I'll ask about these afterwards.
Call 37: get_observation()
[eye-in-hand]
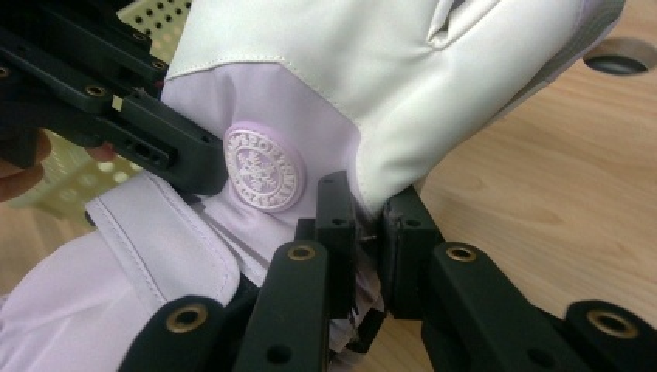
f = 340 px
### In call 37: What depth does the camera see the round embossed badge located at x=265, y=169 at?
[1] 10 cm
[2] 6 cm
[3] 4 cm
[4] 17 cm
[1]

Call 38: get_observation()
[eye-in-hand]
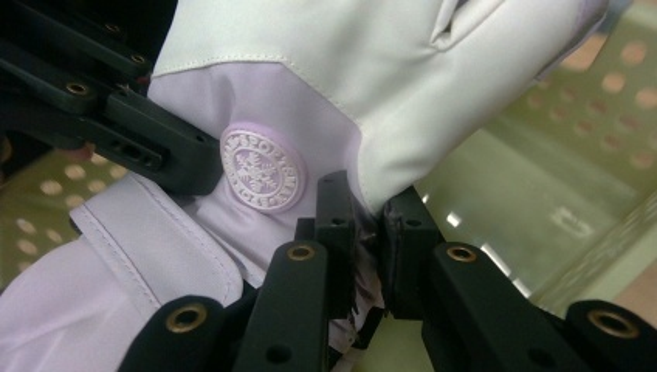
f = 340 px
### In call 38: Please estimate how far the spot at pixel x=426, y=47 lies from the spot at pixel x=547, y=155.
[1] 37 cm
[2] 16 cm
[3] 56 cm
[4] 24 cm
[2]

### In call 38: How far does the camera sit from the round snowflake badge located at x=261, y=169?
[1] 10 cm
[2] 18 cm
[1]

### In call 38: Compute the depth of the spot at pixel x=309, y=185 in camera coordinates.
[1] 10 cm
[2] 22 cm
[1]

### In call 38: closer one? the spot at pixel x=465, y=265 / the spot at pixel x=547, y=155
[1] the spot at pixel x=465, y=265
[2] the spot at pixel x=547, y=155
[1]

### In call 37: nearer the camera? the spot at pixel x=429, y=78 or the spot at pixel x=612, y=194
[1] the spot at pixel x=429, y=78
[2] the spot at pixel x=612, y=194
[1]

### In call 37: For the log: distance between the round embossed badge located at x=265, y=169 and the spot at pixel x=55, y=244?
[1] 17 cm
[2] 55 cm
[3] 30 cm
[3]

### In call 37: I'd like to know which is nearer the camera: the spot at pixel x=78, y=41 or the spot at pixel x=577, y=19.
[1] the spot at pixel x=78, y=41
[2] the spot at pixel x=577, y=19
[2]

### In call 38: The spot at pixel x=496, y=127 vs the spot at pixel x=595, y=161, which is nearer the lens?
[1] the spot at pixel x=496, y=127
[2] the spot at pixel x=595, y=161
[2]

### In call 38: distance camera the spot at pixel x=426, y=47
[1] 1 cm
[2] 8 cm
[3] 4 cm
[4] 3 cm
[2]

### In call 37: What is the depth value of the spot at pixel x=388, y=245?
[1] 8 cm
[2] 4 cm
[1]

